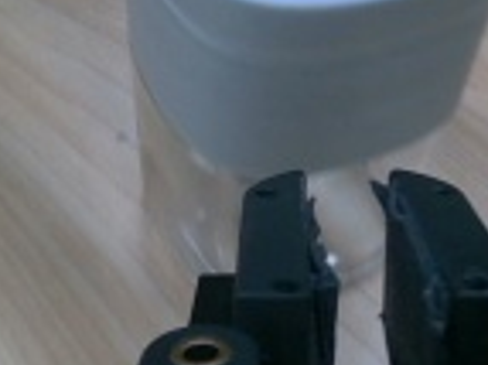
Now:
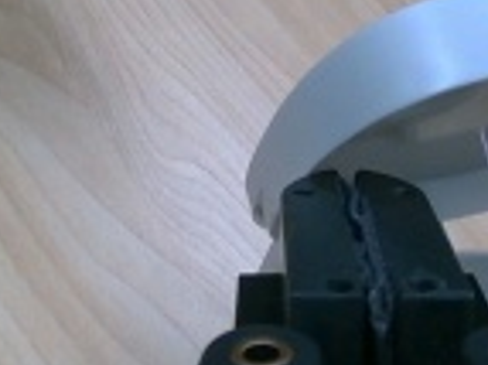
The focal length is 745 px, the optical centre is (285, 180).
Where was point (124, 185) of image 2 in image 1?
out of view
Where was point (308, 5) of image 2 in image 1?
out of view
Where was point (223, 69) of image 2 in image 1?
out of view
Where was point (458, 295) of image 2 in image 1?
on the gripper
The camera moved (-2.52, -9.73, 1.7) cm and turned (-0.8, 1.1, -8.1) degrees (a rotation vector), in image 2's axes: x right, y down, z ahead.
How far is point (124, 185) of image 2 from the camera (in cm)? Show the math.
In image 1: out of view, so can't triangulate
Estimated depth ≈ 27.5 cm
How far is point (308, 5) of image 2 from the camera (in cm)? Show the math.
In image 1: out of view, so can't triangulate
Estimated depth ≈ 35.0 cm
